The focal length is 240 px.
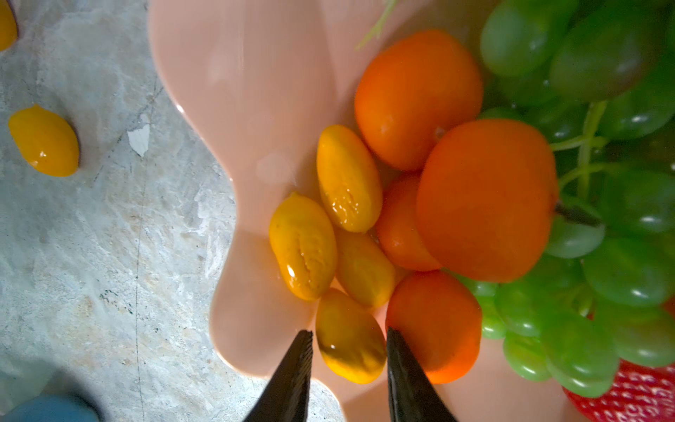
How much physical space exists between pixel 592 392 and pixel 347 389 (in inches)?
3.42

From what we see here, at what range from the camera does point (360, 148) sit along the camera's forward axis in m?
0.081

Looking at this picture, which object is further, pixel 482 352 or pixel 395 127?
pixel 482 352

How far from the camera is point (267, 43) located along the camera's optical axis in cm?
7.0

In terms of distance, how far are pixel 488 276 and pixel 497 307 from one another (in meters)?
0.043

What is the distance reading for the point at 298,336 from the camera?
89mm

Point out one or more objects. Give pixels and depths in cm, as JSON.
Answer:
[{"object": "kumquat", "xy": [346, 349], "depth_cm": 9.2}, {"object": "fruit bowl", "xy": [248, 72], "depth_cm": 7.1}]

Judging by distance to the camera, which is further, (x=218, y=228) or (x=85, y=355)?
(x=85, y=355)

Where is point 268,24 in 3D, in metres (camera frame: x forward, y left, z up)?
(0.068, 0.022, 0.049)

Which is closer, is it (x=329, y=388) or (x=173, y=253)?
(x=329, y=388)

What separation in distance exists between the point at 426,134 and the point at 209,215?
142 millimetres

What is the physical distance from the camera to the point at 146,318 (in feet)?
0.646

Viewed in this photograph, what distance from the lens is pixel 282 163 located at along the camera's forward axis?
0.294 feet

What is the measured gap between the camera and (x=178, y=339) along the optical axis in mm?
198

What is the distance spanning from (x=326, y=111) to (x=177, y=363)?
24.2cm

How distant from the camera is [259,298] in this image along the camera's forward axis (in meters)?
0.094

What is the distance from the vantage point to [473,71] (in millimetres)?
69

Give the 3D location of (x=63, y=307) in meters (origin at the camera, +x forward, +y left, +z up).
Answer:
(0.213, 0.252, -0.083)
